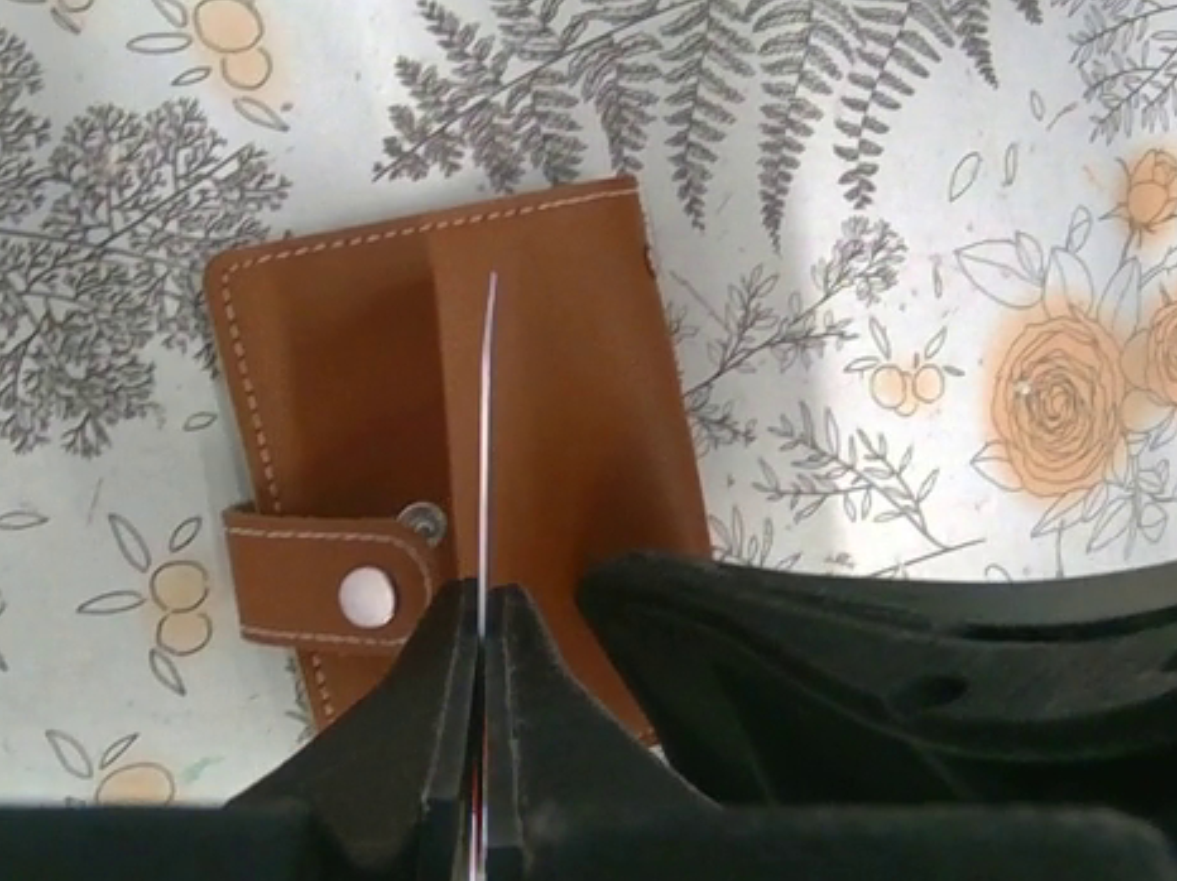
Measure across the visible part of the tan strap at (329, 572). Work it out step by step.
True size ≈ 2.2 cm
Edges: (323, 648), (334, 517)
Size in the image = √((334 − 323)² + (648 − 517)²) = 131 px
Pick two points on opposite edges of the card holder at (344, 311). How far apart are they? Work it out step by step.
True size ≈ 8.5 cm
Edges: (225, 531), (689, 444)
Size in the image = √((689 − 225)² + (531 − 444)²) = 472 px
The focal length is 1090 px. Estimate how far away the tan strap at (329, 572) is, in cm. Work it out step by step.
Depth = focal length × true size / size in the image = 1090 × 2.2 / 131 = 18.3 cm
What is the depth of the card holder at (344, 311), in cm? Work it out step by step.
Depth = focal length × true size / size in the image = 1090 × 8.5 / 472 = 19.6 cm
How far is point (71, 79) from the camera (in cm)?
17.6
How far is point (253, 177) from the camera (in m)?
0.186
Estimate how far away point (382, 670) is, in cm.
18.5
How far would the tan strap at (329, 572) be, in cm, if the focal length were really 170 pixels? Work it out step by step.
Depth = focal length × true size / size in the image = 170 × 2.2 / 131 = 2.9 cm
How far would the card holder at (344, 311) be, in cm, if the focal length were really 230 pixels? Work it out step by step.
Depth = focal length × true size / size in the image = 230 × 8.5 / 472 = 4.1 cm
